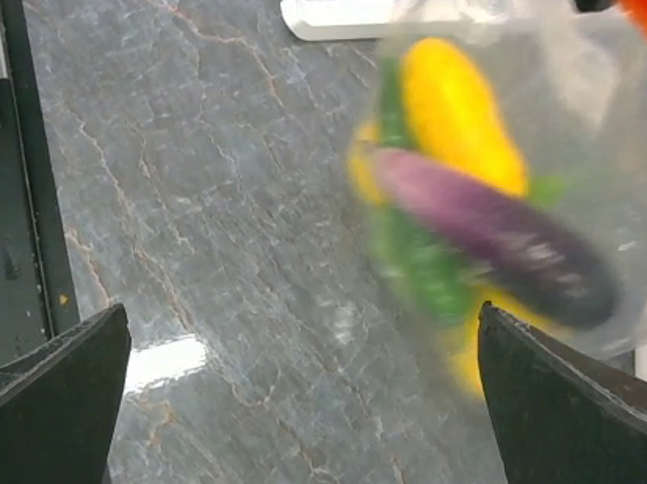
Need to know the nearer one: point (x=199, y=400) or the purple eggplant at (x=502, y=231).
purple eggplant at (x=502, y=231)

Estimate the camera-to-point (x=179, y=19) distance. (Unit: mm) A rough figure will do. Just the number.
522

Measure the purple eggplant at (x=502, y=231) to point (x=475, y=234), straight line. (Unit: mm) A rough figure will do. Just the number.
14

